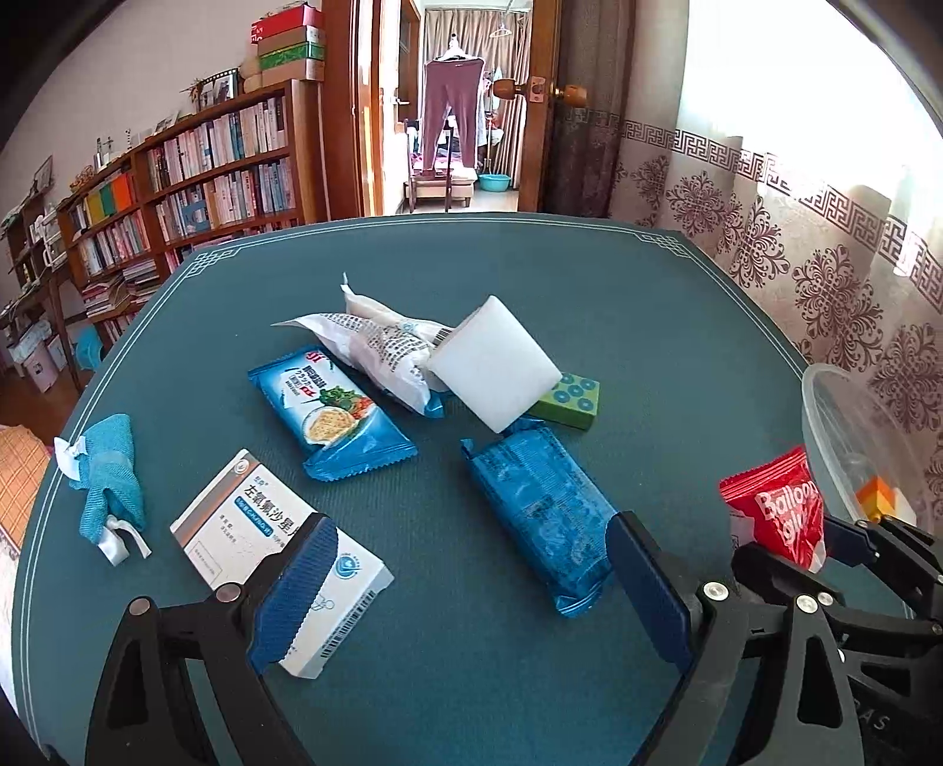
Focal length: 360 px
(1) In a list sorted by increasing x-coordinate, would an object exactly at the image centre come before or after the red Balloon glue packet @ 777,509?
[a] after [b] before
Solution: [b] before
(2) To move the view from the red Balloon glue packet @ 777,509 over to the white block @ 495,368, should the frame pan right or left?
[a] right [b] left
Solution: [b] left
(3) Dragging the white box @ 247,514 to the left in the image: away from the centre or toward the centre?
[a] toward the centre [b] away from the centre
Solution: [b] away from the centre
